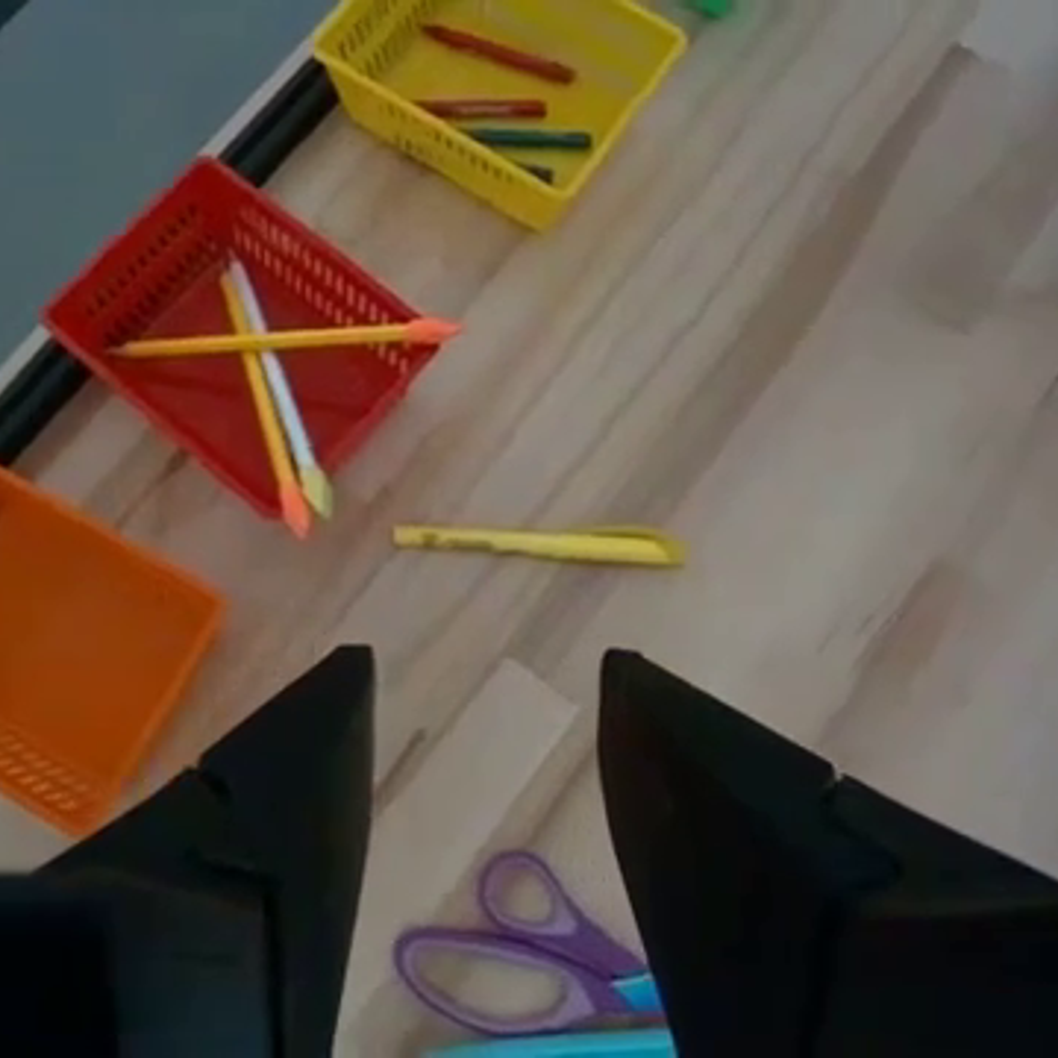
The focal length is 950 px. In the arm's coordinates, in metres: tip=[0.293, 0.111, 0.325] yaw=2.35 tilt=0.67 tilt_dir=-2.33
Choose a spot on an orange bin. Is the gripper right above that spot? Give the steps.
Orange bin: at (13, 630)
Where the gripper would land: (458, 816)
Gap right in the picture ≈ -0.209 m
Gap up in the picture ≈ 0.084 m
Picture right, in the arm's axes = (cos(yaw), sin(yaw)) = (cos(2.35), sin(2.35)) = (-0.703, 0.711)
Picture up, in the arm's axes = (-sin(yaw), cos(yaw)) = (-0.711, -0.703)
Move = gap right · picture right + gap up · picture up = -0.209 · (-0.703, 0.711) + 0.084 · (-0.711, -0.703) = (0.087, -0.208) m
Target = tip + move = (0.293, 0.111) + (0.087, -0.208) = (0.380, -0.097) m
Length of the move = √(0.087² + (-0.208)²) = 0.225 m
Lined up (within 0.02 m)? 0.225 ≥ 0.02, so no
